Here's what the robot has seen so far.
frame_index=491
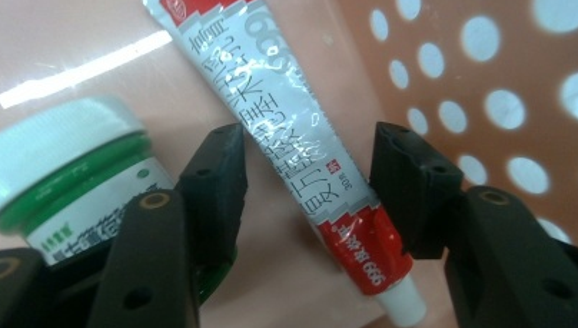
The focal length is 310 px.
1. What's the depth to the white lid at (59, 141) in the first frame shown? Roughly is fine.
64 mm.
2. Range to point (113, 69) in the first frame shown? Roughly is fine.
99 mm.
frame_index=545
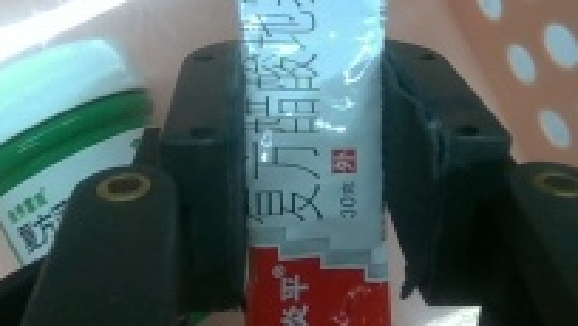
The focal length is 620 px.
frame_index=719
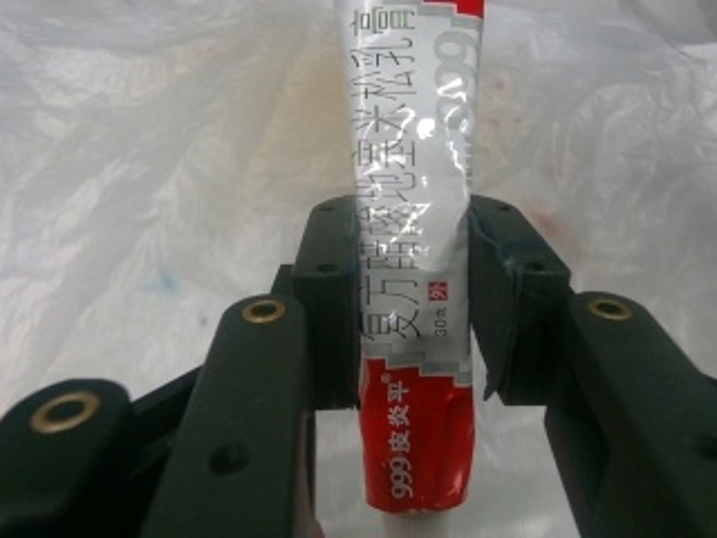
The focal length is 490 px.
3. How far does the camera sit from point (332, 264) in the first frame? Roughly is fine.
115 mm.
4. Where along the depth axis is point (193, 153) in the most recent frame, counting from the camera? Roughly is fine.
211 mm.
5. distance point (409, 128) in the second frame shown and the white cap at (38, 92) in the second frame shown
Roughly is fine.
62 mm.
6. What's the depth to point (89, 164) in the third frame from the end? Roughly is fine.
67 mm.
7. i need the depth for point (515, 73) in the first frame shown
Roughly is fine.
57 mm.
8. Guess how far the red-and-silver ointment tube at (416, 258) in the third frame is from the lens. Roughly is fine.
97 mm.
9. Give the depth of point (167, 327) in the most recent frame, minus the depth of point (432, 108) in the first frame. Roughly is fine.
86 mm.
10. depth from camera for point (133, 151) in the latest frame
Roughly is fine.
211 mm.
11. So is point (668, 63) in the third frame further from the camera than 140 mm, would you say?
Yes.
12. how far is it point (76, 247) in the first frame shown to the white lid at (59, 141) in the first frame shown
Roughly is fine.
23 mm.
